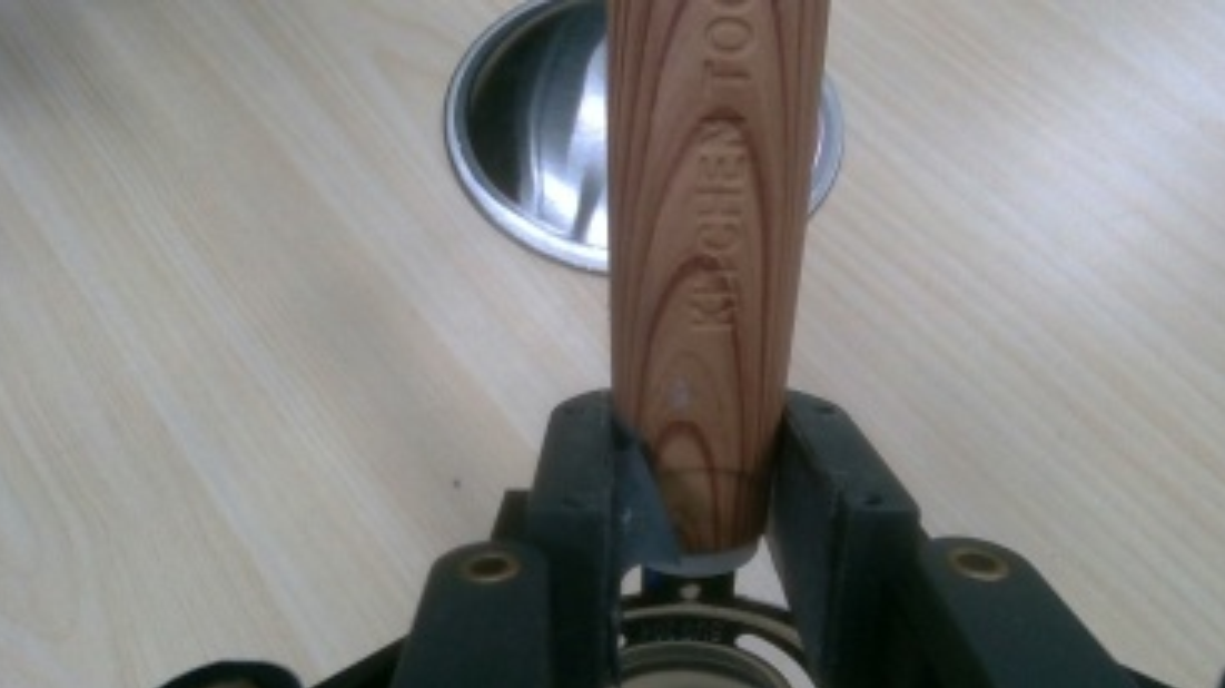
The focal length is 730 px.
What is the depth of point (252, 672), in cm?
6.1
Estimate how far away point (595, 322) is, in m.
0.237
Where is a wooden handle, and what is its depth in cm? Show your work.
Pixel: (719, 252)
Endpoints: (612, 277), (799, 277)
Size in pixels = 799 - 612 = 187 px
Actual size ≈ 2.2 cm
Depth = focal length · actual size / size in pixels = 730 · 2.2 / 187 = 8.6 cm
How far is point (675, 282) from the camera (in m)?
0.083
